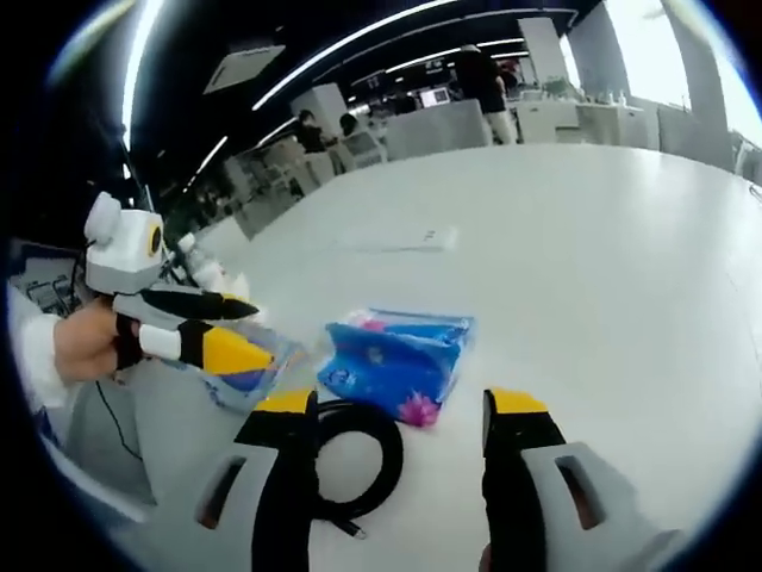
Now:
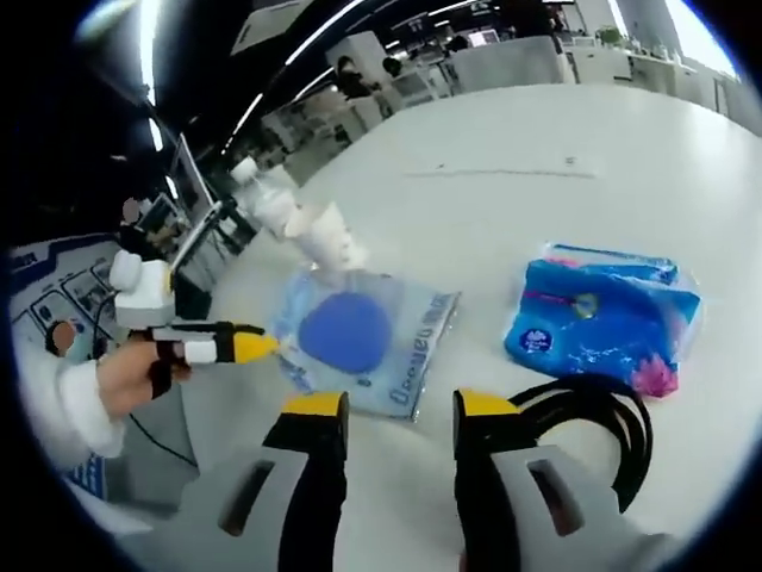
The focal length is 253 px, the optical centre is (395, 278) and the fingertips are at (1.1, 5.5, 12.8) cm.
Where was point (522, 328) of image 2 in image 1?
[333, 367]
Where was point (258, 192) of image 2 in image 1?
[196, 261]
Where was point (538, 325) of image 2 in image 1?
[344, 366]
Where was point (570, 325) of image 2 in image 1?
[365, 368]
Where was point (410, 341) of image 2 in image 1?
[272, 371]
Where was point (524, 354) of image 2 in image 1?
[330, 384]
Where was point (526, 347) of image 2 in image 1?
[331, 379]
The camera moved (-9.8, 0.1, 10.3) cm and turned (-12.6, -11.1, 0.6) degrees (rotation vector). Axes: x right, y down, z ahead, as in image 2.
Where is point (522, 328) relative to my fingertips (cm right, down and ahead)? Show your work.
Same point in image 1: (333, 367)
Lens distortion: too large to triangulate
Depth by eye: about 15.1 cm
Right of the camera: about 8.4 cm
Down from the camera: about 3.3 cm
Offset = (right, down, depth) - fingertips = (8.4, 3.3, 15.1) - (1.1, 5.5, 12.8) = (7.3, -2.2, 2.3) cm
Between the fingers? no
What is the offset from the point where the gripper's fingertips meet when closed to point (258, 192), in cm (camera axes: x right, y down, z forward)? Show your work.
Same point in image 1: (196, 261)
Lens distortion: too large to triangulate
Depth by eye: about 25.6 cm
Right of the camera: about -16.2 cm
Down from the camera: about -10.2 cm
Offset = (right, down, depth) - fingertips = (-16.2, -10.2, 25.6) - (1.1, 5.5, 12.8) = (-17.3, -15.7, 12.8) cm
Between the fingers? no
